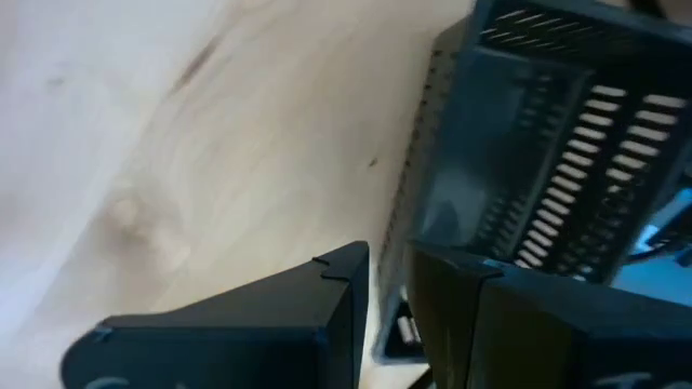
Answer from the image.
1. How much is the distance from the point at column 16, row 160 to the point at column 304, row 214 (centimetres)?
12.8 centimetres
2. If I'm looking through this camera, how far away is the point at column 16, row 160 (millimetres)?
146 millimetres
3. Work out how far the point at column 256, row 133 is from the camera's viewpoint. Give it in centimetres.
16.7 centimetres
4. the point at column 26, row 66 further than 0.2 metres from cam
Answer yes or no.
no
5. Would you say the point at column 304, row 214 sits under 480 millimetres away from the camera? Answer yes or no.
yes
